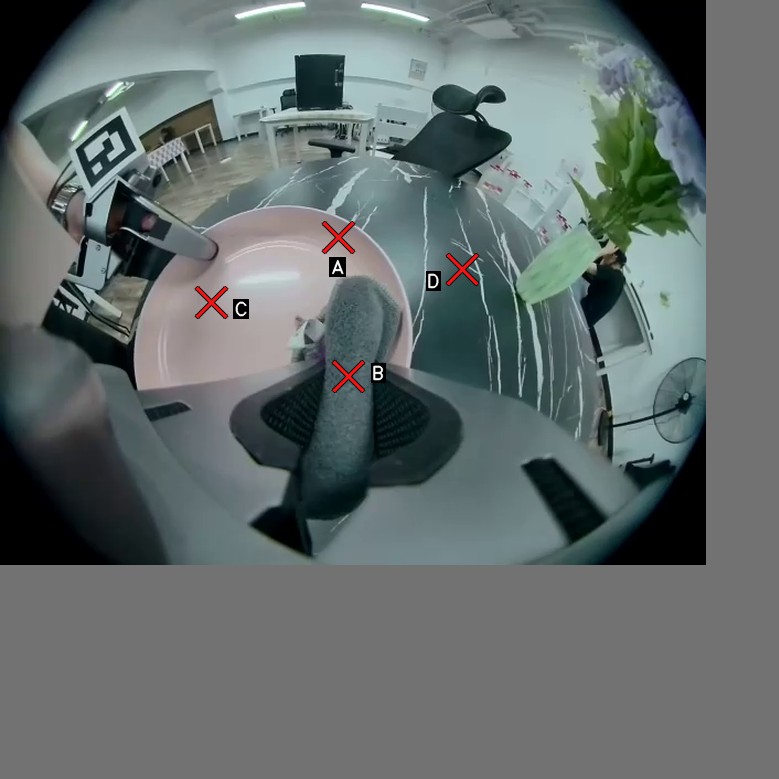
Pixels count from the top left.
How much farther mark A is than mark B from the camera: 97 millimetres.
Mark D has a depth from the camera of 195 millimetres.
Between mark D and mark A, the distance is 164 millimetres.
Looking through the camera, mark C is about 143 millimetres away.
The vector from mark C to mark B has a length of 161 millimetres.
